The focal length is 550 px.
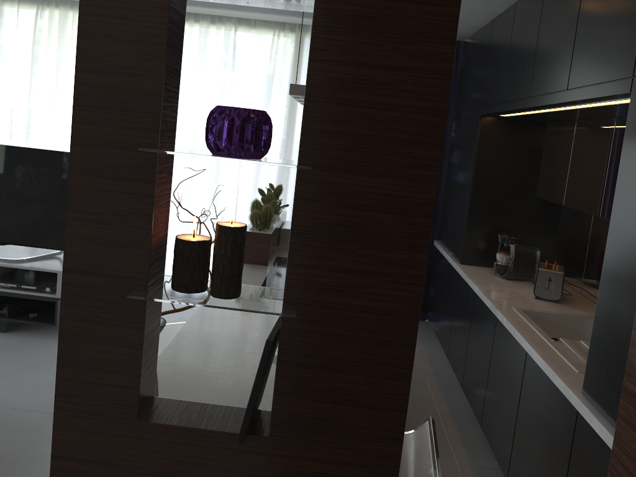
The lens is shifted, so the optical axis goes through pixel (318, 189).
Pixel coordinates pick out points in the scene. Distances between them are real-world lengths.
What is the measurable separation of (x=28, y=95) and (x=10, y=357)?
104 inches

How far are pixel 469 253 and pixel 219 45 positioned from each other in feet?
9.40

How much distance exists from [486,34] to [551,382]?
104 inches

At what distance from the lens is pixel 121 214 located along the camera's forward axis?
43.1 inches

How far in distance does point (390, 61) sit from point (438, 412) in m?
2.88

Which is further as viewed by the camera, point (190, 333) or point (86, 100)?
point (190, 333)

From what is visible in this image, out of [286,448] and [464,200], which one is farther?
[464,200]

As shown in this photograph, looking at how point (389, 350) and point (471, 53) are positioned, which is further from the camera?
point (471, 53)

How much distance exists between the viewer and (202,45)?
4.98 metres

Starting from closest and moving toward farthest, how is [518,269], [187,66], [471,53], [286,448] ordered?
[286,448] < [518,269] < [471,53] < [187,66]

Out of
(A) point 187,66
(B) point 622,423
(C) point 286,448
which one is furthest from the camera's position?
(A) point 187,66

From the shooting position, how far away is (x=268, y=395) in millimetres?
1756

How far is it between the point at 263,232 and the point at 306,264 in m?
2.33

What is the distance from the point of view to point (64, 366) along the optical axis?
1.13 meters

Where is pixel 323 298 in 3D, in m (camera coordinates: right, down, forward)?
(0.01, 0.22, 1.09)

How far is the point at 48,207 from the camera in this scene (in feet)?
12.7

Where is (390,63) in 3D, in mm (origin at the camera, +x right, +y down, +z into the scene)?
(138, -241, 1045)

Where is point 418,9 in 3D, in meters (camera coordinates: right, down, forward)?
(0.19, -0.34, 1.03)

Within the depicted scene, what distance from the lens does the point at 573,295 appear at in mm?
3507

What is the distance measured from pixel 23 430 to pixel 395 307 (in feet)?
8.10

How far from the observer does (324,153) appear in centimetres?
107

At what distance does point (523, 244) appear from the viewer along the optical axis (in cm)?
372

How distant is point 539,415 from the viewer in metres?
2.37
